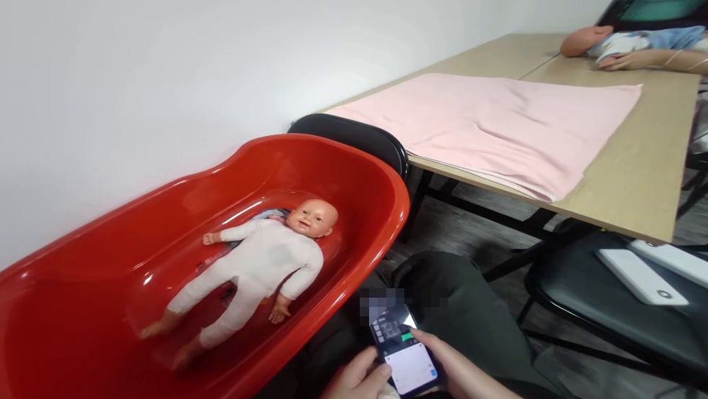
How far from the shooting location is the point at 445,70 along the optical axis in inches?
36.12

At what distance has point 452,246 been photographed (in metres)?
1.140

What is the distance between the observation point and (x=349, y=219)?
1.841ft

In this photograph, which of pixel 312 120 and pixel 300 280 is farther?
pixel 312 120

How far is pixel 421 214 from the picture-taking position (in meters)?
1.236

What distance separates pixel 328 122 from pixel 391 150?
0.684 feet

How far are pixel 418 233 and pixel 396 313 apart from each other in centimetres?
79.1

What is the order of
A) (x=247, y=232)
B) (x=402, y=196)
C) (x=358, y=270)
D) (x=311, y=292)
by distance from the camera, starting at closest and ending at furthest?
(x=358, y=270), (x=402, y=196), (x=311, y=292), (x=247, y=232)

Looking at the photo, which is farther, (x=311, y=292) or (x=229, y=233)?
(x=229, y=233)

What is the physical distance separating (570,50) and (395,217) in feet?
3.970

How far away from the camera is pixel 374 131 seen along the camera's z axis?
519 millimetres

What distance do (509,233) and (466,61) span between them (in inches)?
40.82

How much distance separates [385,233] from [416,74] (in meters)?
0.922

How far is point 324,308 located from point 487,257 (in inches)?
40.99

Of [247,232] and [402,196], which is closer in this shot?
[402,196]

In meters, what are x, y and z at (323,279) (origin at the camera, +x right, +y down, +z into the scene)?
(-0.069, 0.230, 0.511)

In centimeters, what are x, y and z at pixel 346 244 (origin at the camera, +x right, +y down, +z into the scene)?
(-2.2, 14.0, 55.4)

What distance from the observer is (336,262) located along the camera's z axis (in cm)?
53.8

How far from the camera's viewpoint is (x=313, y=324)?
321 millimetres

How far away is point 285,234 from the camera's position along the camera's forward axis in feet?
1.723

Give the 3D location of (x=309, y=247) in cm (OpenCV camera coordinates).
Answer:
(-10.3, 14.4, 52.4)

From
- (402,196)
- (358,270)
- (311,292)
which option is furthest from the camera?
(311,292)

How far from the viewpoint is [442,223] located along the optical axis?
3.982ft
